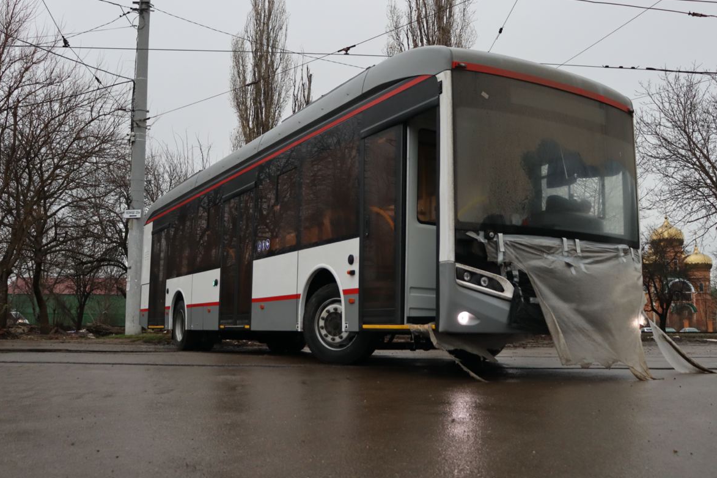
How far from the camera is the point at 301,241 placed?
9426mm

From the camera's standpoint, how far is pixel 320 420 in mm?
4653

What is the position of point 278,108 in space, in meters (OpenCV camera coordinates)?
(-3.13, -5.10, 29.03)

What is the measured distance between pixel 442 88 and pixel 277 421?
3.81 metres

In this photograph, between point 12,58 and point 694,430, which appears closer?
point 694,430

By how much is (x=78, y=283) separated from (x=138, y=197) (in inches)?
946

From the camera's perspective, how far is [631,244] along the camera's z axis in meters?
7.93

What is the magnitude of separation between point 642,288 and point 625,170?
1.28 m

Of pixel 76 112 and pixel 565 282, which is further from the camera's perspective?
pixel 76 112

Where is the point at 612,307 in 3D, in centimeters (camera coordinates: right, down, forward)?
(254, 68, 738)

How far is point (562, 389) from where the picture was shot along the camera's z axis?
623 centimetres

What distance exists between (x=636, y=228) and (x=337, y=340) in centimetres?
361

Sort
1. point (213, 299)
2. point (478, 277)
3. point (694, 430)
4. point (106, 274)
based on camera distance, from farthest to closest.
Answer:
point (106, 274)
point (213, 299)
point (478, 277)
point (694, 430)

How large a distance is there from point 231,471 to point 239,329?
8119 mm

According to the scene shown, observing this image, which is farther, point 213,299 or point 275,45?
point 275,45

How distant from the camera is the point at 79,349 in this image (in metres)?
12.6

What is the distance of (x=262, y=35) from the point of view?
96.1 feet

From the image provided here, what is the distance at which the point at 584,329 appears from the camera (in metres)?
7.14

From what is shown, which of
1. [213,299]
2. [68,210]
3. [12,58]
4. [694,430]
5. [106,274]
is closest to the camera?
[694,430]

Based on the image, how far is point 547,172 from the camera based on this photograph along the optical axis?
7.37 m

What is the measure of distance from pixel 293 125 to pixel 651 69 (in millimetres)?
8163

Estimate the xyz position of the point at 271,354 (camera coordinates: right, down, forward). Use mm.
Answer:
(-1456, 1929, 12418)

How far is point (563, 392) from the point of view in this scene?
19.7 ft
